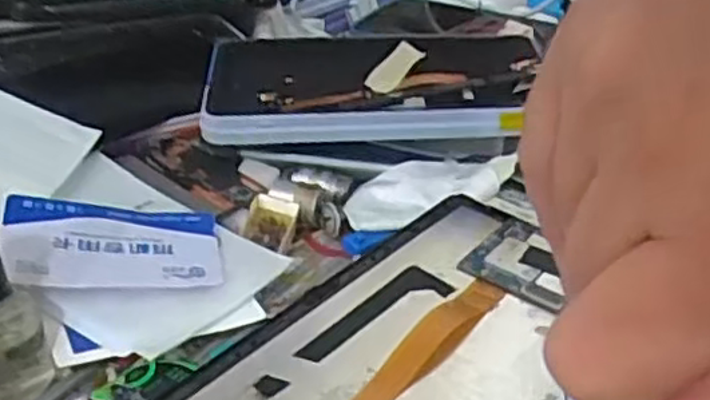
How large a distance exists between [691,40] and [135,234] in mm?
267

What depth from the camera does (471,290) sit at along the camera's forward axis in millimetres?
357

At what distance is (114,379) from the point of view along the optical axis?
0.313m

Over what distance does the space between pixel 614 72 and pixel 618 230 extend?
2.9 centimetres

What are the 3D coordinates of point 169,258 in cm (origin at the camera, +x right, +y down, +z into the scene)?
(-7.7, 2.6, 35.0)

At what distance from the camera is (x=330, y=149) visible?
1.439ft

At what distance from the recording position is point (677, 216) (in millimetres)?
134

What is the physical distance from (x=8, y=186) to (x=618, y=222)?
287 mm

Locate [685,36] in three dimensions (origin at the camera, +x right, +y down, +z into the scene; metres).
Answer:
(0.059, -0.028, 0.147)

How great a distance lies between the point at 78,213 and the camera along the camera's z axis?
360 mm

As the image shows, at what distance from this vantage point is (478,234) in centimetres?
39.7

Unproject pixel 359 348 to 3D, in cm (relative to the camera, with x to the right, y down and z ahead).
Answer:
(0.2, 5.8, 31.8)

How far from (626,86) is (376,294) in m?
0.212

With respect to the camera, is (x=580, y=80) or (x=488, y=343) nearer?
(x=580, y=80)

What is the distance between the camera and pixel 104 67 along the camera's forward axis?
50.4 cm

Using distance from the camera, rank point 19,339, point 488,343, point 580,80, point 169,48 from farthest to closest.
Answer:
point 169,48, point 488,343, point 19,339, point 580,80

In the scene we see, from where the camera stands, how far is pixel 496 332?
0.334 meters

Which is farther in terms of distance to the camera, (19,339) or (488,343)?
(488,343)

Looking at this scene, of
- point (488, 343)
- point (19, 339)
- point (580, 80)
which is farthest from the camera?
point (488, 343)

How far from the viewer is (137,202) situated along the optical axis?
1.267 ft

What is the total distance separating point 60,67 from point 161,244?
0.566 feet

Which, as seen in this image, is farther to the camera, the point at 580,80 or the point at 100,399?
the point at 100,399
